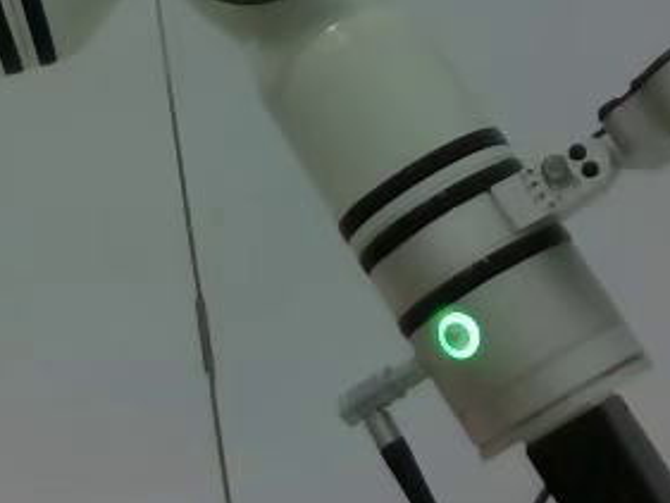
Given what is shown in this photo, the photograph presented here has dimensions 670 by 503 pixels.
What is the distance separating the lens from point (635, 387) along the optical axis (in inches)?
35.92

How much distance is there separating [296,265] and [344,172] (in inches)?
15.39

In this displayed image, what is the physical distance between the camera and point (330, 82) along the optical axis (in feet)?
1.531

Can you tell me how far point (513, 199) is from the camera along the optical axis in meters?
0.459

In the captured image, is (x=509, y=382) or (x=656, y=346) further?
(x=656, y=346)

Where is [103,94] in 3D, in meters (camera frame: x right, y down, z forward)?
(-0.133, -0.091, 0.820)

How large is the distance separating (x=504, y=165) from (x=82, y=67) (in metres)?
0.412

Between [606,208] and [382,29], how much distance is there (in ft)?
1.496

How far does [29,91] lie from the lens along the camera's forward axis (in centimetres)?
80.7

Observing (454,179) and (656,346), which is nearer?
(454,179)

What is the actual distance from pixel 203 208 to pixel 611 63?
0.265 m

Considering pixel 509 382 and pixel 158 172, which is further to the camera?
pixel 158 172

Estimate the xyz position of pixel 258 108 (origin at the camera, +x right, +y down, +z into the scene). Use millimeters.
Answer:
(-44, -84, 842)

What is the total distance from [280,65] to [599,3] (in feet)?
1.502

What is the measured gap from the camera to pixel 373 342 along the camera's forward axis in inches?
34.26

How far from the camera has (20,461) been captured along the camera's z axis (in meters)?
0.827

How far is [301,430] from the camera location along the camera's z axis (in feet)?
2.832

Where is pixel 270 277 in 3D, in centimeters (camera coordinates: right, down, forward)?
(-3.8, 1.6, 85.2)

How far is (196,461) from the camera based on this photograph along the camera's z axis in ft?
2.793

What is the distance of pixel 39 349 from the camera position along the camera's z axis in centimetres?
82.5
